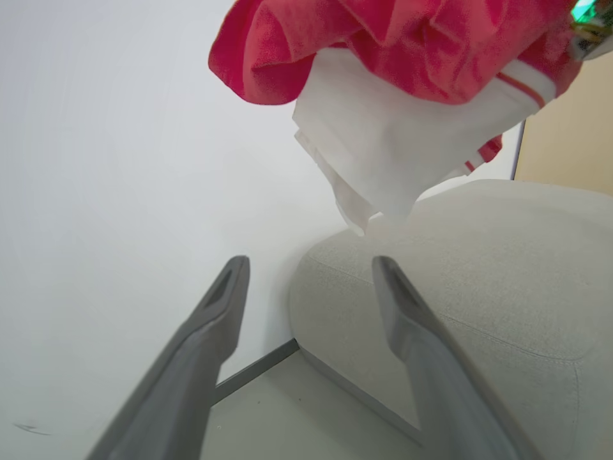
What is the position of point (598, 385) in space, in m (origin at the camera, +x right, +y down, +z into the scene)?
(0.357, 0.191, 0.362)

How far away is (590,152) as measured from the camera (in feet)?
4.693

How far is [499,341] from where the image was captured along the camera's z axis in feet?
1.323

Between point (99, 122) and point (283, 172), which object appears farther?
point (283, 172)

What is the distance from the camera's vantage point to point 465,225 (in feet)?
2.195

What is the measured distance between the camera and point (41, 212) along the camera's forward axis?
422 millimetres

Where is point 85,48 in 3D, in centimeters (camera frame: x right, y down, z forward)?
(-29.1, -23.9, 40.2)

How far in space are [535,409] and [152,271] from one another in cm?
58.9

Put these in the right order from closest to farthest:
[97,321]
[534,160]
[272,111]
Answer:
[97,321] < [272,111] < [534,160]

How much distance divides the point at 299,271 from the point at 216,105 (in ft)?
1.197

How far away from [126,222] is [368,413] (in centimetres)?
60.6

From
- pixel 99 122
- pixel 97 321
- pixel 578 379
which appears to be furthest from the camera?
pixel 97 321

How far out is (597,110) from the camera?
135.9 cm

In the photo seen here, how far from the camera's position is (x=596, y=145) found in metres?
1.406

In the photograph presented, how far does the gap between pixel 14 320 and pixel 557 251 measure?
87.6 cm

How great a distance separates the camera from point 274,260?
715mm

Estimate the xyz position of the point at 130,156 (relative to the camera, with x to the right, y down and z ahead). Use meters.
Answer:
(-0.265, -0.110, 0.474)

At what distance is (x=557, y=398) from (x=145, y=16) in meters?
0.736

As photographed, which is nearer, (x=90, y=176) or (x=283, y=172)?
(x=90, y=176)

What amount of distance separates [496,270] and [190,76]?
1.907ft

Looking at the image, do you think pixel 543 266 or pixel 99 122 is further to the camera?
pixel 543 266

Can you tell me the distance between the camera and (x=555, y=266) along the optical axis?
510mm

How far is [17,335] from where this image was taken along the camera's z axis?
1.442 feet
